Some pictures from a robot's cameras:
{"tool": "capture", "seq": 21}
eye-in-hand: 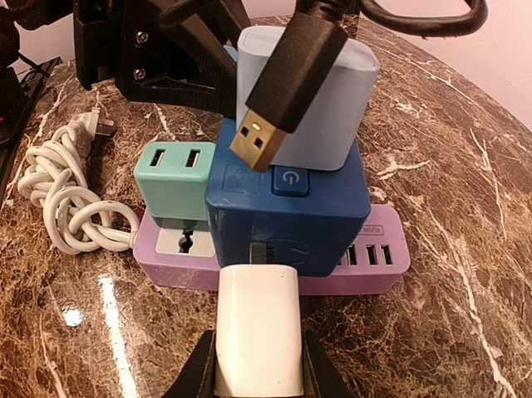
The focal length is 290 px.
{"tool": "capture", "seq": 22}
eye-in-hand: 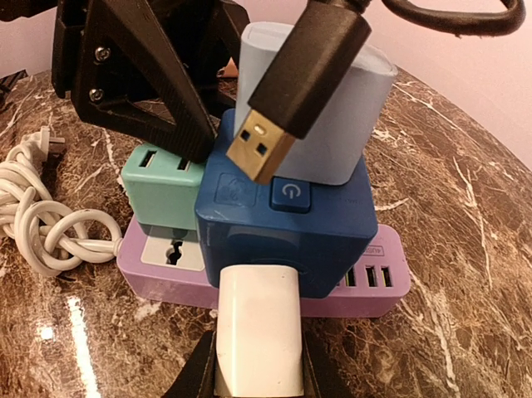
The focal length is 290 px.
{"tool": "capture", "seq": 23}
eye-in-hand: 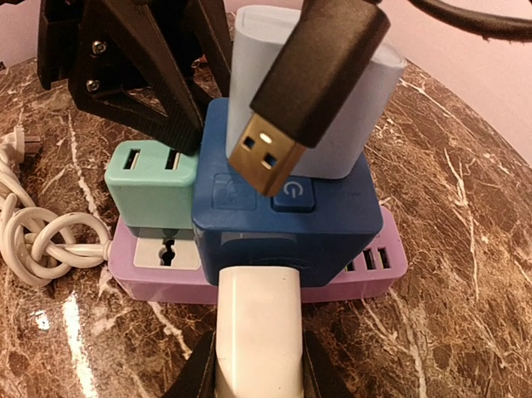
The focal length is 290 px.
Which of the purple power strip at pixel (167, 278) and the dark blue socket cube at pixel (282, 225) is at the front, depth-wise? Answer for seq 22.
The dark blue socket cube is closest.

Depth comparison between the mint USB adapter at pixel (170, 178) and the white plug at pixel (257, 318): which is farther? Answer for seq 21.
The mint USB adapter is more distant.

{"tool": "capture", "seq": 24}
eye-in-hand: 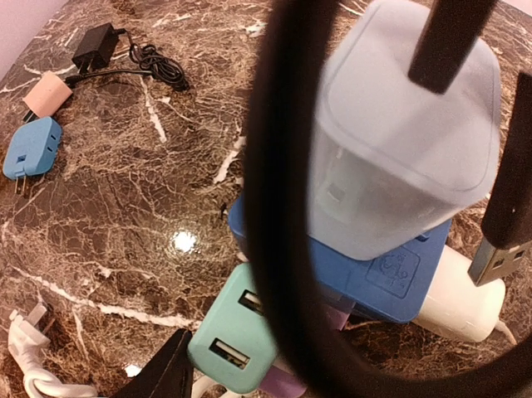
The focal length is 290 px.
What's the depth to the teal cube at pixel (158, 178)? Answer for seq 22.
Approximately 4.2 inches.

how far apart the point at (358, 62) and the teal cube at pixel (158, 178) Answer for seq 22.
I'd say 3.2 inches.

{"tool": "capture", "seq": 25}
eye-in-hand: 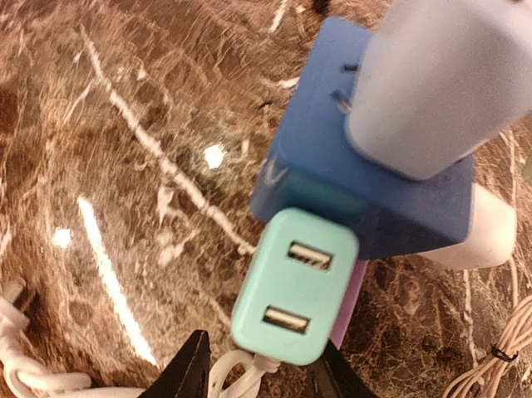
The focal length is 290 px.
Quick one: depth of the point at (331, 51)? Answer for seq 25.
2.8 inches.

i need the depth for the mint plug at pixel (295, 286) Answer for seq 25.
Its depth is about 2.8 inches.

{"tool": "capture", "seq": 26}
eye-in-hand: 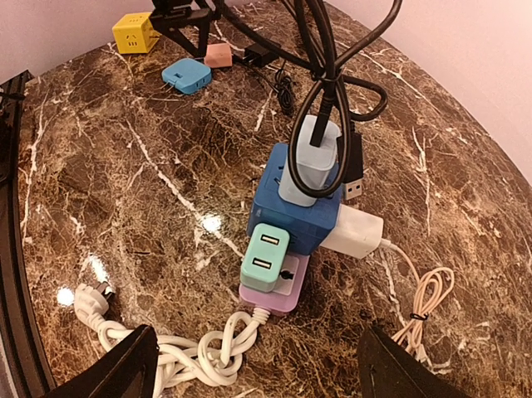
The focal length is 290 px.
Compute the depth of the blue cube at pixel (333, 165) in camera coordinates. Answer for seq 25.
Around 2.4 inches.

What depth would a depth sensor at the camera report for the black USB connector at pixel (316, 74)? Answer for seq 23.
Close to 2.1 inches.

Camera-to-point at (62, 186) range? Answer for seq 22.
Estimated at 8.0 inches.

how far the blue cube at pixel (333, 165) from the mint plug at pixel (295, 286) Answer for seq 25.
Best guess: 1.2 inches.

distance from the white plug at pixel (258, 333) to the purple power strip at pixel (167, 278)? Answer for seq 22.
Roughly 2.7 inches.

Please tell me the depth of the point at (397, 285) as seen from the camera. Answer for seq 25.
It's about 5.7 inches away.

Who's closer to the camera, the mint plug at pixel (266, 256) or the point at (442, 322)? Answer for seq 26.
The mint plug at pixel (266, 256), I think.

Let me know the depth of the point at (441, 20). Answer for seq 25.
The depth is 1.2 inches.

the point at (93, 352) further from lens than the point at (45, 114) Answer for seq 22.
no

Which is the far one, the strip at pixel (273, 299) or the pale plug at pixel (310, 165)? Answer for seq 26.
That's the strip.

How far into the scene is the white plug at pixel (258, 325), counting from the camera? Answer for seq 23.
The depth is 3.1 inches.

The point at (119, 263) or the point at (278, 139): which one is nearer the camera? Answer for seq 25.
That's the point at (278, 139).

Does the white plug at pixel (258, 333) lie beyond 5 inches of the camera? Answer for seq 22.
no

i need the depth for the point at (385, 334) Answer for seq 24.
Close to 5.5 inches.

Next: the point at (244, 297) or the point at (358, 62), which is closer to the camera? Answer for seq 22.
The point at (358, 62) is closer.

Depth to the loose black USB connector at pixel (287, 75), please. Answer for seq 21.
Estimated at 2.6 inches.

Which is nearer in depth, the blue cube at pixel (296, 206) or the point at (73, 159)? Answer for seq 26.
The blue cube at pixel (296, 206) is in front.

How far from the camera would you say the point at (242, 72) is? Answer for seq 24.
The depth is 8.4 inches.

